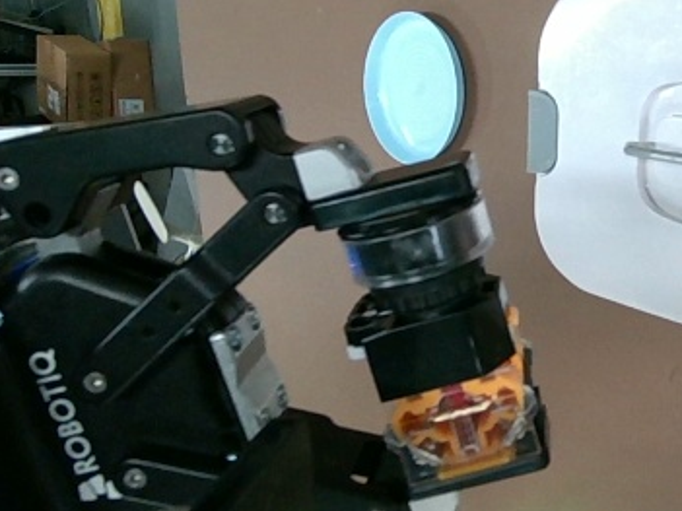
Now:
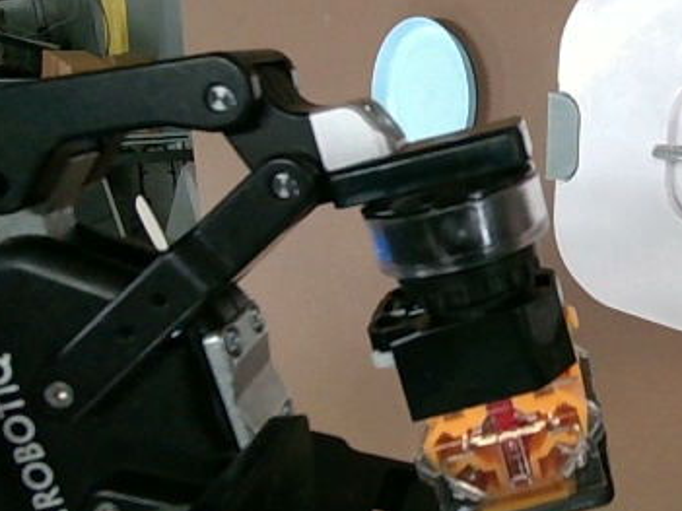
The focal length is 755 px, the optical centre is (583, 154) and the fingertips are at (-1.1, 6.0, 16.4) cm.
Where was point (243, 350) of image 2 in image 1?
[243, 345]
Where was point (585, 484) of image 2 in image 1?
[523, 452]
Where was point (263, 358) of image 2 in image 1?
[259, 350]
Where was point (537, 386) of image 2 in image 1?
[482, 373]
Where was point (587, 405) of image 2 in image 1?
[523, 388]
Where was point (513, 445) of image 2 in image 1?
[464, 421]
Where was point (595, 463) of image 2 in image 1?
[531, 435]
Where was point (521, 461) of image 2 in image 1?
[471, 434]
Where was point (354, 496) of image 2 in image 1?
[336, 464]
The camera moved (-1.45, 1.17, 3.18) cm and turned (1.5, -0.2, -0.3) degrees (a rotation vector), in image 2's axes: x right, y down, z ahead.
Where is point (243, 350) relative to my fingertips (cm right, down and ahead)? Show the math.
Match in image 1: (243, 345)
Lens distortion: small, but the parallax is too slight for a reliable depth
Depth ≈ 15.0 cm
Right of the camera = (x - centre x) * depth / focal length = (243 - 583) * 15.0 / 755 = -6.8 cm
Down from the camera = (y - centre y) * depth / focal length = (350 - 154) * 15.0 / 755 = 3.9 cm
From the fingertips = (right, down, depth) - fingertips = (-6.8, 3.9, 15.0) - (-1.1, 6.0, 16.4) = (-5.7, -2.1, -1.4) cm
If I closed now, would that point be between the fingertips? no
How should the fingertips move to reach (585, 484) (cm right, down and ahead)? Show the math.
Match in image 1: (523, 452)
Lens distortion: small
Corrected for the turn = (523, 452) rotated by (-1.5, 0.2, 0.3) degrees = (523, 475)
Shift in x = 523 - 585 = -62 px
Pixels from centre = 523 - 583 = -60 px
Depth = (focal length * move right - pixels from centre * move ahead) / shift = (755 * (-1.45) - (-60) * 3.18) / (-62) = (-1094.75 - (-190.8)) / (-62) = -903.95 / (-62) = 14.6 cm
Right of the camera = (x - centre x) * depth / focal length = (585 - 583) * 14.6 / 755 = 0.0 cm
Down from the camera = (y - centre y) * depth / focal length = (484 - 154) * 14.6 / 755 = 6.4 cm
From the fingertips = (right, down, depth) - fingertips = (0.0, 6.4, 14.6) - (-1.1, 6.0, 16.4) = (1.1, 0.4, -1.8) cm
If I closed now, would that point be between the fingertips? yes
